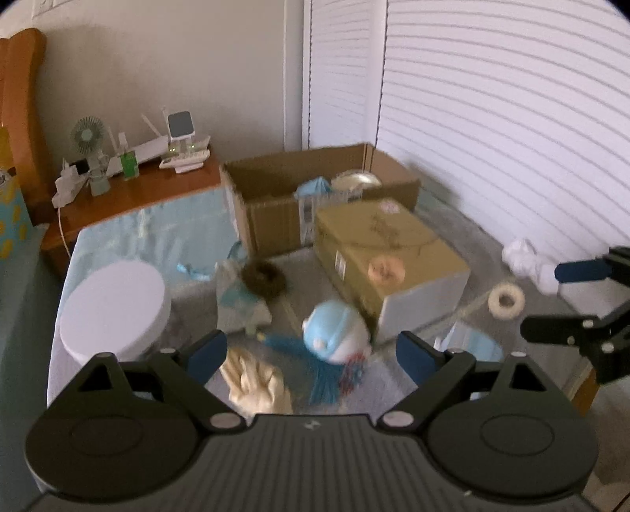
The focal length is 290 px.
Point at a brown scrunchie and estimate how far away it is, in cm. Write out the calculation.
Pixel: (261, 276)
Endpoints: (244, 266), (283, 292)
Size in the image = sqrt((283 - 244)^2 + (292 - 266)^2) = 47 px
Physical size ≈ 4.4 cm
Depth = focal length * physical size / size in the image = 290 * 4.4 / 47 = 27.1 cm
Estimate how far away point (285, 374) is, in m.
0.22
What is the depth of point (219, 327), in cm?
23.5
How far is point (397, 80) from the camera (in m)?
0.45
